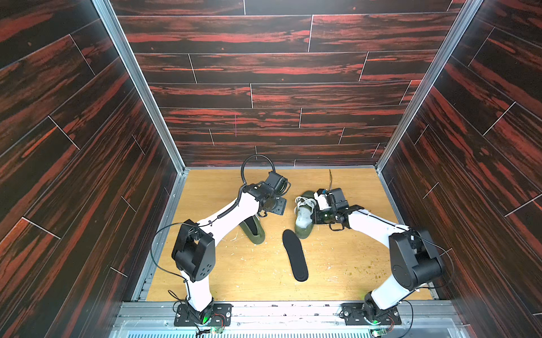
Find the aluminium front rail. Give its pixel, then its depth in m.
(138, 319), 0.741 m
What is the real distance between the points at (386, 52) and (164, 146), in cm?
108.9
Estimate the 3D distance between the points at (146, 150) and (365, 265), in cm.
107.4
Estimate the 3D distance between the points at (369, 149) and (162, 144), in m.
1.13
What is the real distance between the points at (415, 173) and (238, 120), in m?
0.86
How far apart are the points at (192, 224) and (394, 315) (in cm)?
77.9
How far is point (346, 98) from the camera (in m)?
0.92
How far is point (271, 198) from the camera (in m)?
0.64
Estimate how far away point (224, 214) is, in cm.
53.1
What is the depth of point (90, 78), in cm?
64.8
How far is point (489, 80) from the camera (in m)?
0.63
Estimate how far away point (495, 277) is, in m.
0.62
